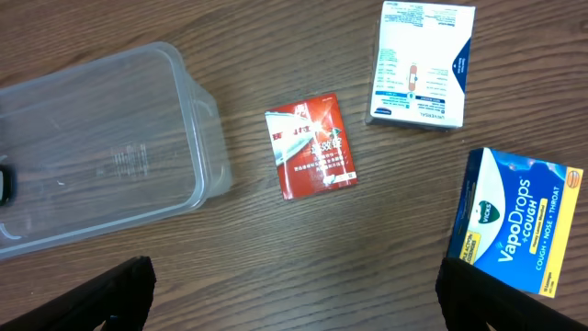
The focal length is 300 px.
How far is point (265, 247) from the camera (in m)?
0.31
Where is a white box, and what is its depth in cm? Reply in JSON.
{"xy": [425, 28], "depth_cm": 26.3}
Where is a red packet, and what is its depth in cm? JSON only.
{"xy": [305, 123], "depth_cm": 27.8}
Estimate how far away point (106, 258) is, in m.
0.33
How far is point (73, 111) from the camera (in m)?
0.35
